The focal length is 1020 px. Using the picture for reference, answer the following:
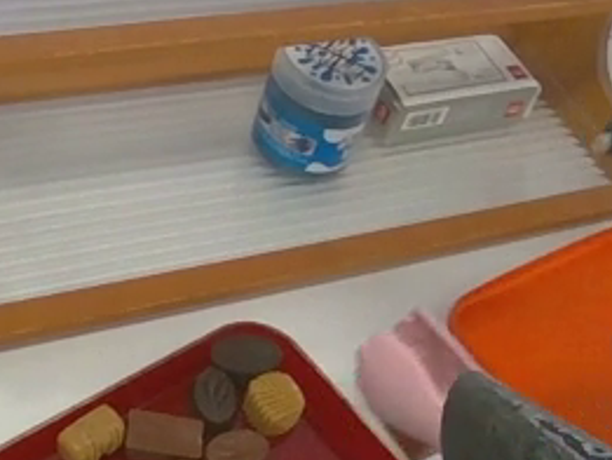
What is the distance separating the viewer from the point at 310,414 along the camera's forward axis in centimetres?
51.9

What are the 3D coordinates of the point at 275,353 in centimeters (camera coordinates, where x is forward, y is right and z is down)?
(52.1, -1.7, 6.3)

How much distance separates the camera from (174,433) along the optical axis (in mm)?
471

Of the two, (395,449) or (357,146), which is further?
(357,146)

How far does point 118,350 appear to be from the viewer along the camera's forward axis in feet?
1.682

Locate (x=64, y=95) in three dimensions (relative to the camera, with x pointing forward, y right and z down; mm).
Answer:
(623, -152, -84)

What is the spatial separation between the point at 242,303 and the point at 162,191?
88 millimetres

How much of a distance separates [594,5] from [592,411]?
22.2 cm

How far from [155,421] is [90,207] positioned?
15.2 cm

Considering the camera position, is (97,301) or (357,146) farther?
(357,146)

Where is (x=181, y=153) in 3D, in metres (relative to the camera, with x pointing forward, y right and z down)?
(0.620, -0.078, -0.046)

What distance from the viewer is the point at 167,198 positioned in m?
0.592

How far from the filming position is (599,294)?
64.4cm

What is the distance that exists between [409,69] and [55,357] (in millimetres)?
297

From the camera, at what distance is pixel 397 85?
645 mm

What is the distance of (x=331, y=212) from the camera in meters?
0.623

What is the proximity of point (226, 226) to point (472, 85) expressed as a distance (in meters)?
0.193

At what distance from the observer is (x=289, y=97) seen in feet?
1.926

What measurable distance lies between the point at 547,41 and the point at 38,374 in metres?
0.432

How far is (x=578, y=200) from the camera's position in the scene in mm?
674
